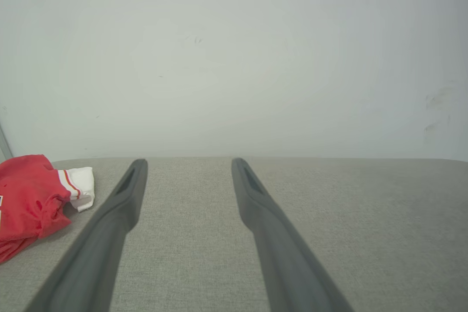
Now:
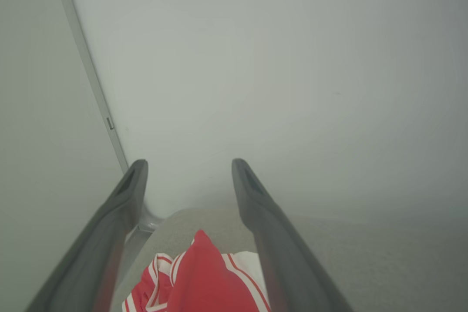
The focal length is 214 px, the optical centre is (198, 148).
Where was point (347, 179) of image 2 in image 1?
[178, 139]
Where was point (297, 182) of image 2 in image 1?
[147, 145]
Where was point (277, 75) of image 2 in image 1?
[119, 62]
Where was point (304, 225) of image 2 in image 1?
[129, 157]
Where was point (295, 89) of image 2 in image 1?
[132, 73]
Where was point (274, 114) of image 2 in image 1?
[122, 91]
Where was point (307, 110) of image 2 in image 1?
[142, 88]
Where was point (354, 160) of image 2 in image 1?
[178, 124]
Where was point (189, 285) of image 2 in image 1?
[16, 170]
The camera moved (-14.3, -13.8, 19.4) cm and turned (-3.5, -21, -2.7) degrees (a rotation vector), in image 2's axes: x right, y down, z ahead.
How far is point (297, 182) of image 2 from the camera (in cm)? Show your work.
Match in image 1: (147, 145)
Lens distortion: small
Without the rotation = (147, 145) rotated by (3.5, 21, 2.7) degrees = (227, 131)
Parallax in x = 227 - 297 = -70 px
Pixels from centre = 227 - 198 = 29 px
Depth = (focal length × move right - pixels from centre × move ahead) / parallax = (214 × (-14.3) - 29 × 19.4) / (-70) = (-3060.2 - 562.6) / (-70) = -3622.8 / (-70) = 51.8 cm
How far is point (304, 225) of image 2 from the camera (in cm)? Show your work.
Match in image 1: (129, 157)
Lens distortion: small
Without the rotation = (129, 157) rotated by (3.5, 21, 2.7) degrees = (210, 142)
Parallax in x = 210 - 304 = -94 px
Pixels from centre = 210 - 198 = 12 px
Depth = (focal length × move right - pixels from centre × move ahead) / parallax = (214 × (-14.3) - 12 × 19.4) / (-94) = (-3060.2 - 232.8) / (-94) = -3293 / (-94) = 35.0 cm
